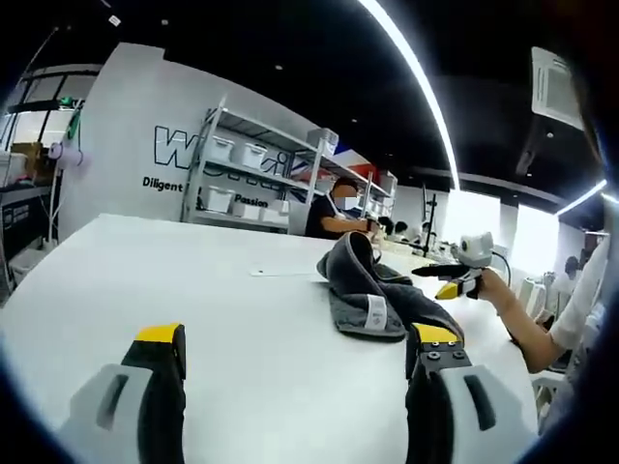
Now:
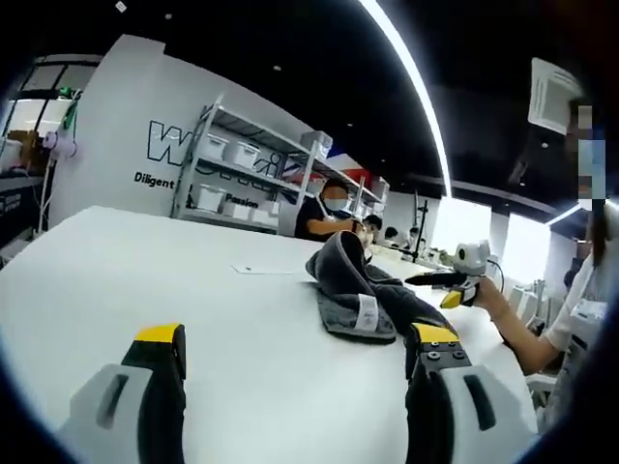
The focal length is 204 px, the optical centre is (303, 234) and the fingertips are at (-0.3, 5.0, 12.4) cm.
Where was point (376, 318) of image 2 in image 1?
[385, 318]
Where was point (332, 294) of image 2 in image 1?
[342, 294]
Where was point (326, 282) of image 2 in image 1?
[337, 283]
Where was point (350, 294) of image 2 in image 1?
[360, 294]
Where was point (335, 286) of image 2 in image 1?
[345, 286]
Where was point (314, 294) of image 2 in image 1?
[326, 294]
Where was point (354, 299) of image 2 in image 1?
[363, 299]
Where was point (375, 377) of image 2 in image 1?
[384, 375]
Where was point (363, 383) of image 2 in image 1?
[370, 381]
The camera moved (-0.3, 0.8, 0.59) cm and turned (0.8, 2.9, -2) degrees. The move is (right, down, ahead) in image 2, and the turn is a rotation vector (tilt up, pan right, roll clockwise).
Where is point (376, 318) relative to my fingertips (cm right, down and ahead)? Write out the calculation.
In image 1: (385, 318)
Lens distortion: too large to triangulate
Depth by eye ≈ 24.1 cm
Right of the camera ≈ 9.7 cm
Down from the camera ≈ 11.2 cm
From the fingertips = (right, down, depth) - fingertips = (9.7, 11.2, 24.1) - (-0.3, 5.0, 12.4) = (10.0, 6.2, 11.7) cm
Is that point where the fingertips would close? no
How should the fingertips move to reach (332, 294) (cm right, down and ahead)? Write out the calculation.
In image 1: (342, 294)
Lens distortion: small
With the camera's turn undone = (342, 294) rotated by (-0.8, -2.9, 2) degrees = (329, 298)
Parallax in y = 298 - 294 = 4 px, too small to triangulate
Depth by eye ≈ 34.2 cm
Right of the camera ≈ 5.0 cm
Down from the camera ≈ 10.5 cm
From the fingertips = (right, down, depth) - fingertips = (5.0, 10.5, 34.2) - (-0.3, 5.0, 12.4) = (5.3, 5.5, 21.8) cm
Is that point where the fingertips would close? no
